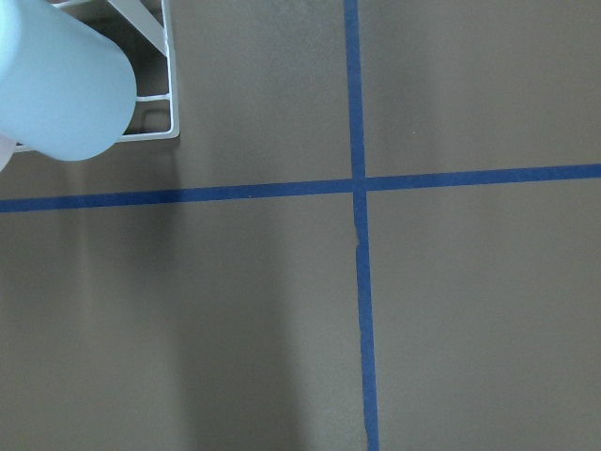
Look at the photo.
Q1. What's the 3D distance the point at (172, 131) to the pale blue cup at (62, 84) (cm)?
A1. About 13.1cm apart.

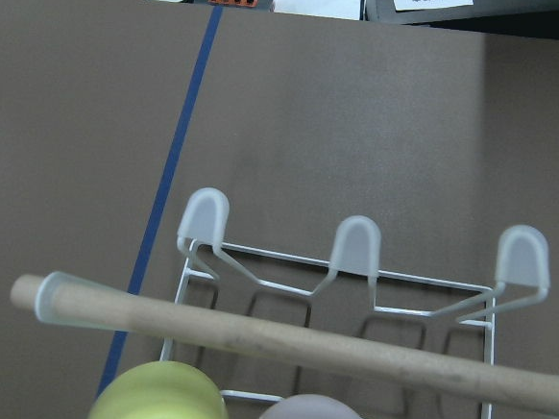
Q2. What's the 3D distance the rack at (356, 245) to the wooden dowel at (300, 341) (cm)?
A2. About 4.9cm apart.

